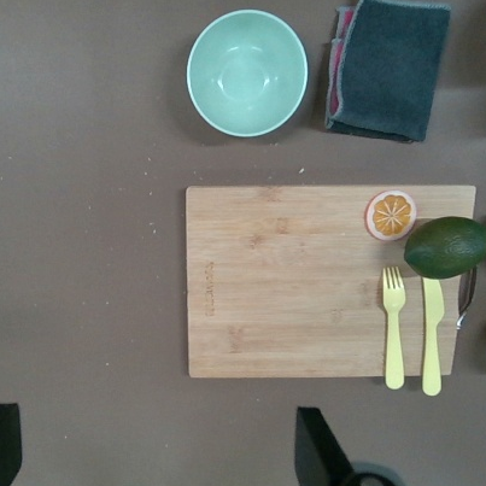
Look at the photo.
**my fingertips and the mint green bowl at column 247, row 68, less than 610 mm apart? (Y/N)**
Y

**Tell me the sideways distance I'd have to cover to line up with the wooden cutting board at column 285, row 263. A rough figure will do. Tell me briefly.**
122 mm right, roughly.

**Still short of the wooden cutting board at column 285, row 263 after the jaws advance 700 mm straight ahead? (Y/N)**
N

